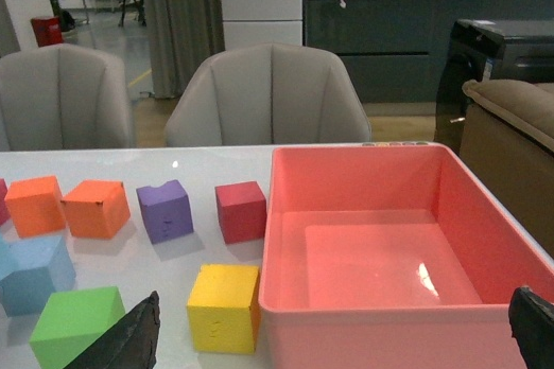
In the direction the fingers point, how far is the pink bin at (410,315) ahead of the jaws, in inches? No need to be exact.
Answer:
6in
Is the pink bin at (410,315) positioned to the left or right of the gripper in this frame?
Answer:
right
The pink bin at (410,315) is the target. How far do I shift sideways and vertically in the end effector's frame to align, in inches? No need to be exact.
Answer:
3in to the right; 6in down
